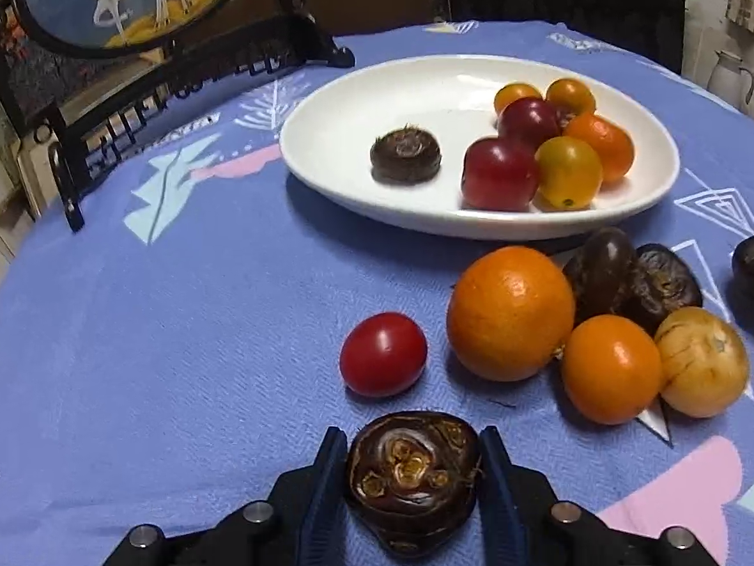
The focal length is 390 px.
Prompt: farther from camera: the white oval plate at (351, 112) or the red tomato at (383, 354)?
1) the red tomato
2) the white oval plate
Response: 2)

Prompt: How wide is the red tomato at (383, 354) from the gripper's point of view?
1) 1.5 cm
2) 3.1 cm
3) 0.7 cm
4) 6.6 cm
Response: 2)

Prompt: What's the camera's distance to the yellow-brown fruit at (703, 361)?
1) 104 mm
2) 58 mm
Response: 1)

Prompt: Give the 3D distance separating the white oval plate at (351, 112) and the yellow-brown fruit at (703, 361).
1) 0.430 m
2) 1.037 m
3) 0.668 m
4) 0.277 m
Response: 4)

